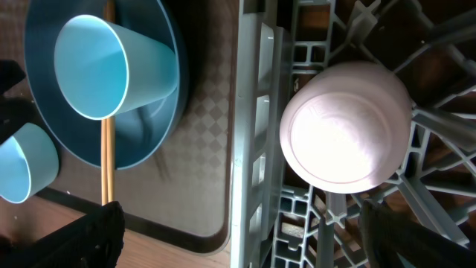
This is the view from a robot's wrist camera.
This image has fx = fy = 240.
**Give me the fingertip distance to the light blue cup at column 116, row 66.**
0.189 metres

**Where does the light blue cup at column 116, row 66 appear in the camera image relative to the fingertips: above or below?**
above

